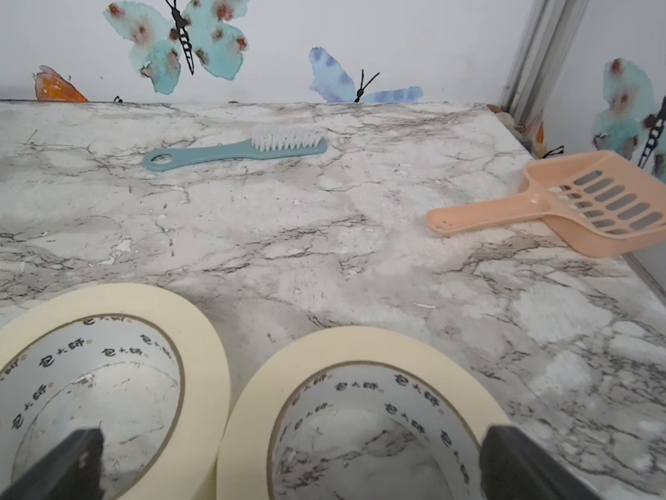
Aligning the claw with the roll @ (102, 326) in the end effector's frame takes 3.5 in to the left and 1.6 in down.
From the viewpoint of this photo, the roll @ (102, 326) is 7.7 in away.
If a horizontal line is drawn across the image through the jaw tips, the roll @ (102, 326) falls above it.
